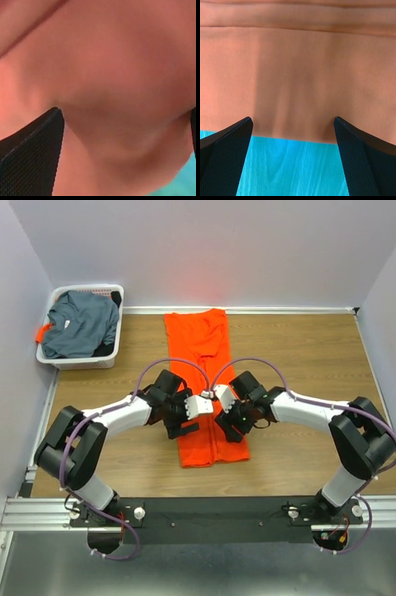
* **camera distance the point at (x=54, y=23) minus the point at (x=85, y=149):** -3 cm
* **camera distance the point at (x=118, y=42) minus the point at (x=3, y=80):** -2 cm
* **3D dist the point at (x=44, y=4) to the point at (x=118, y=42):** 3 cm
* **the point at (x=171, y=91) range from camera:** 14 cm
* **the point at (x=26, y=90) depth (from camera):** 16 cm
